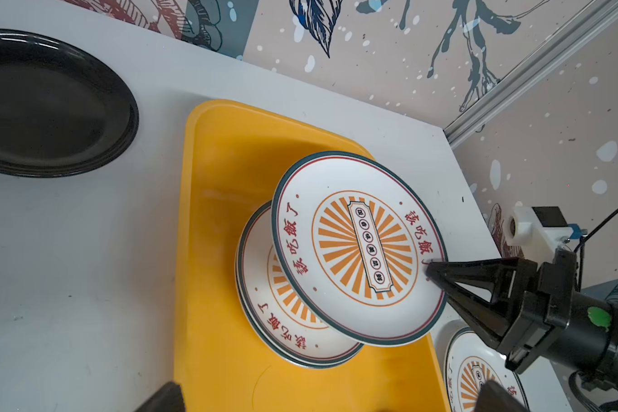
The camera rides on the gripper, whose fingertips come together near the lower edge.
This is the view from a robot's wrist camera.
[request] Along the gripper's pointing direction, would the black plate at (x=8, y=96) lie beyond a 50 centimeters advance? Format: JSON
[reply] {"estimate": false}
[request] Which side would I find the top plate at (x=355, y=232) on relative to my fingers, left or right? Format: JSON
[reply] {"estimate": "right"}
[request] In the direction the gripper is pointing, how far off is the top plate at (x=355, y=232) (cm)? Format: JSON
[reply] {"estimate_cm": 18.6}
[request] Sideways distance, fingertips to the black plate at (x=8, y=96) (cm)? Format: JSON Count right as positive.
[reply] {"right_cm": -28.3}
